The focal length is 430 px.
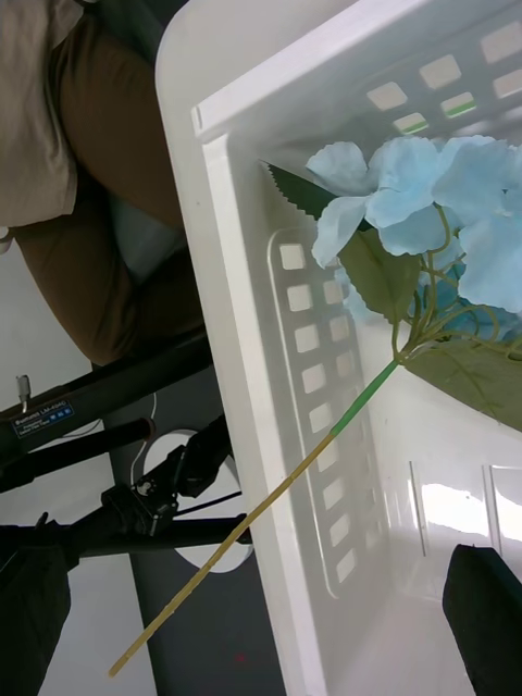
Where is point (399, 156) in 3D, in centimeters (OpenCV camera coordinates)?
(5.6, -7.6, 16.7)

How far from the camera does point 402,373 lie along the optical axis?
0.29 metres

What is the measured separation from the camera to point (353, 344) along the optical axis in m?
0.30

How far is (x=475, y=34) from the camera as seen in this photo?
171mm

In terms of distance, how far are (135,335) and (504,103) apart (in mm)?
649

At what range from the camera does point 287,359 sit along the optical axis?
245 millimetres

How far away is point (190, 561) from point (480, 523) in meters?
1.65

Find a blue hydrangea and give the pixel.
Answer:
[436,219]

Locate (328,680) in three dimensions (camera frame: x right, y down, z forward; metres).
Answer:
(0.042, 0.200, 0.254)

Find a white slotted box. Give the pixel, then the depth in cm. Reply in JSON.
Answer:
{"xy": [250, 358], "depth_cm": 23.8}

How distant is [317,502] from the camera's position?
257 mm

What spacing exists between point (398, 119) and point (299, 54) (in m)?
0.08

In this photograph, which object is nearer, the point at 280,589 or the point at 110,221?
the point at 280,589

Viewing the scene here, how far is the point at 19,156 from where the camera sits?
0.71 meters

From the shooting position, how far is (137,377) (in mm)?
503

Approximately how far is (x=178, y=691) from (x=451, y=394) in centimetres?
243.8

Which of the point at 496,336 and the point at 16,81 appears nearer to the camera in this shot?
the point at 496,336

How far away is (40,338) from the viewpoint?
1.68 m

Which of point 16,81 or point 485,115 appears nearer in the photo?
point 485,115
